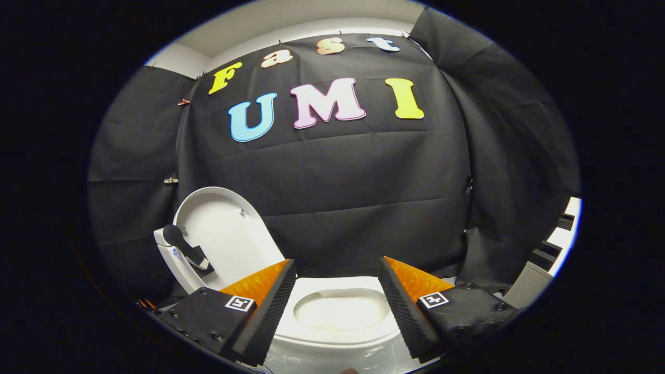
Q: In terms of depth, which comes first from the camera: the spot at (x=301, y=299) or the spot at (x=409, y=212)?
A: the spot at (x=301, y=299)
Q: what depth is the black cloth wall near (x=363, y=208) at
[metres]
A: 0.786 meters
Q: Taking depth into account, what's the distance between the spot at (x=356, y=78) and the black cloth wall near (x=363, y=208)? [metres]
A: 0.794 meters
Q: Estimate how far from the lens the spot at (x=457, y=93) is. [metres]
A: 0.627 meters
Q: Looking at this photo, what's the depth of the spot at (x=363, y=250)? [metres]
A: 0.807 meters
